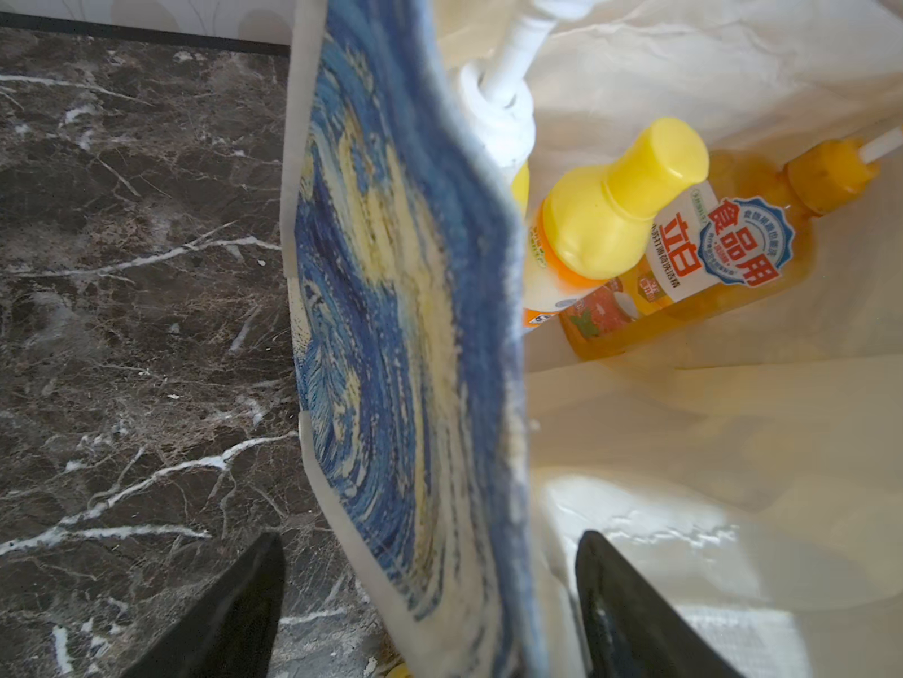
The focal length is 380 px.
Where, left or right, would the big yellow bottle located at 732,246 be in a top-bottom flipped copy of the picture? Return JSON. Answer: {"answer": "right"}
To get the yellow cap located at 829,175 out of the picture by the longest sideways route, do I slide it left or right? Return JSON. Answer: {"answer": "left"}
